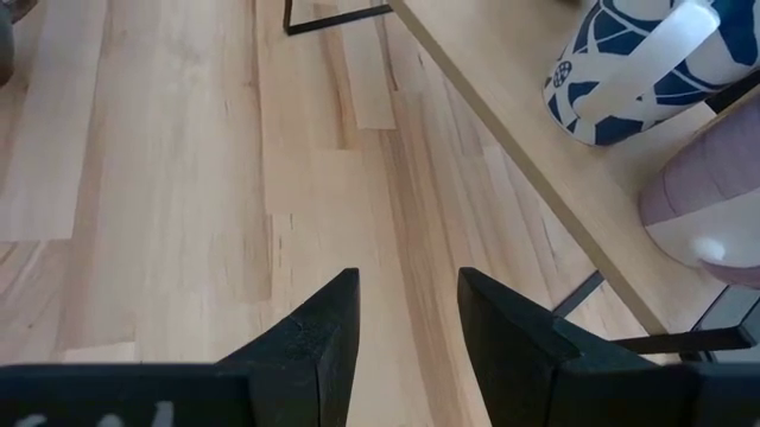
Input: Is the white handle @ x=690, y=24 located left of the jaws in this frame?
Output: No.
Input: To withdraw sideways from the mug @ x=656, y=52, should the gripper move to the left or to the right?
Output: Left.
Input: Down or up — which way should the gripper shift in the frame to retreat from the white handle @ x=690, y=24?
Output: Down.
